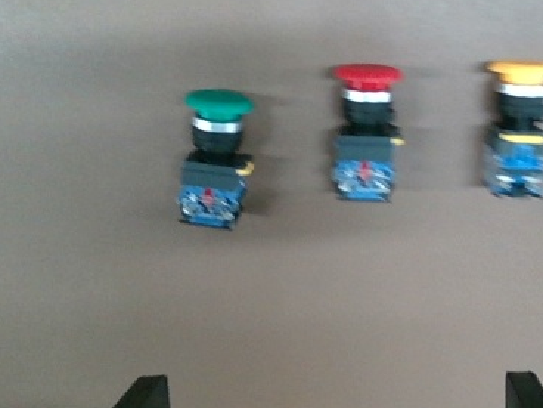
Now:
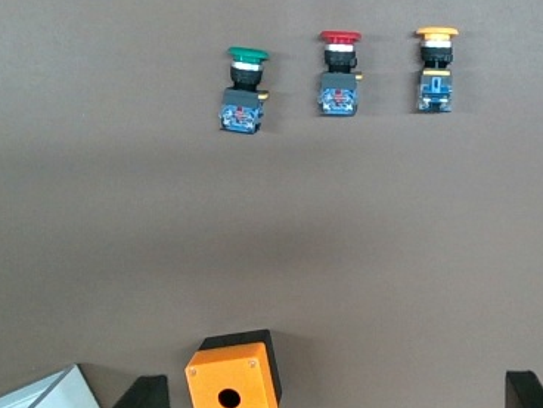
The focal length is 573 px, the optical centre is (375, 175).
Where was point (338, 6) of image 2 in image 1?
[362, 22]
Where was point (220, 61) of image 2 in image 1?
[175, 109]
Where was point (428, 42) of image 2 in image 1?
[508, 86]
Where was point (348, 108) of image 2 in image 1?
[381, 190]
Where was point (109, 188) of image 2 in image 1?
[18, 296]
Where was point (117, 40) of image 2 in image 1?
[8, 77]
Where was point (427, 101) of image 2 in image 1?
[505, 180]
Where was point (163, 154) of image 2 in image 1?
[94, 248]
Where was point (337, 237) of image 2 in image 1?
[359, 360]
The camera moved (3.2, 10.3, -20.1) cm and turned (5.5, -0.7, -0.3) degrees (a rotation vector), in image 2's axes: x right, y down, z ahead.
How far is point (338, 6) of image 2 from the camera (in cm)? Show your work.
In image 1: (362, 22)
Lens distortion: small
With the camera's turn undone = (362, 22) rotated by (-5.5, 0.7, 0.3) degrees = (370, 80)
Shift in y = 80 - 6 = 74 px
Pixels from centre = 80 - 175 = -95 px
Depth = (focal length * move down - pixels from centre * move ahead) / shift = (573 * 10.3 - (-95) * (-20.1)) / 74 = (5901.9 - 1909.5) / 74 = 3992.4 / 74 = 54.0 cm
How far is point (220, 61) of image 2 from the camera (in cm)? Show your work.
In image 1: (175, 109)
Lens distortion: small
With the camera's turn undone = (175, 109) rotated by (-5.5, 0.7, 0.3) degrees = (184, 163)
Shift in y = 163 - 61 = 102 px
Pixels from centre = 163 - 175 = -12 px
Depth = (focal length * move down - pixels from centre * move ahead) / shift = (573 * 10.3 - (-12) * (-20.1)) / 102 = (5901.9 - 241.2) / 102 = 5660.7 / 102 = 55.5 cm
